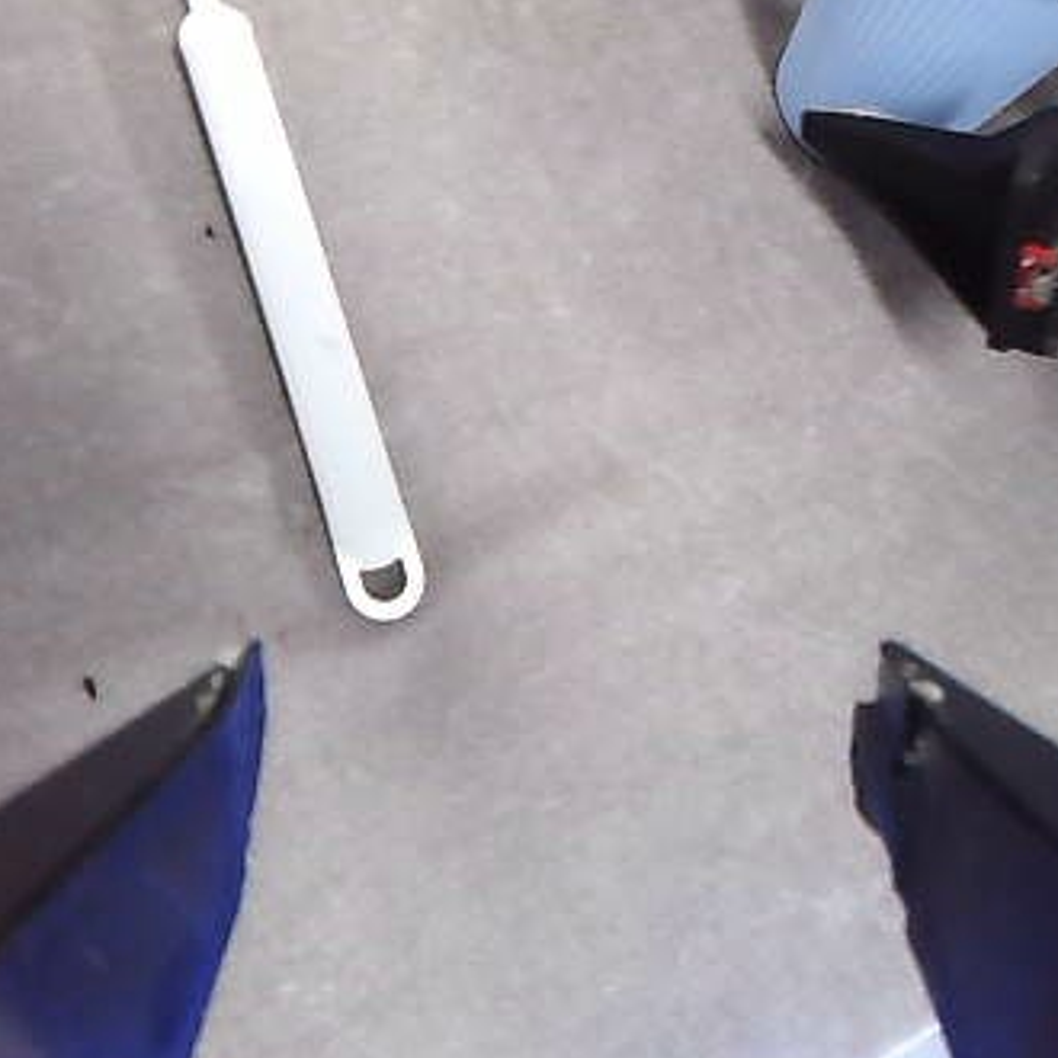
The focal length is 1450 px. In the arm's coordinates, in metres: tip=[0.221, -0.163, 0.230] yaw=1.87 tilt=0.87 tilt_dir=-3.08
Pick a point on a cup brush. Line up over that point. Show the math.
Cup brush: at (274, 238)
Where the gripper would land: (310, 999)
Offset right in the image ≈ -0.025 m
Offset up in the image ≈ 0.175 m
Image right, in the arm's axes = (cos(yaw), sin(yaw)) = (cos(1.87), sin(1.87)) = (-0.295, 0.956)
Image up, in the arm's axes = (-sin(yaw), cos(yaw)) = (-0.956, -0.295)
Move = offset right × image right + offset up × image up = -0.025 × (-0.295, 0.956) + 0.175 × (-0.956, -0.295) = (-0.160, -0.076) m
Target = tip + move = (0.221, -0.163) + (-0.160, -0.076) = (0.061, -0.239) m
Distance to move = √((-0.160)² + (-0.076)²) = 0.177 m
Already lined up (within 0.02 m)? 0.177 ≥ 0.02, so no
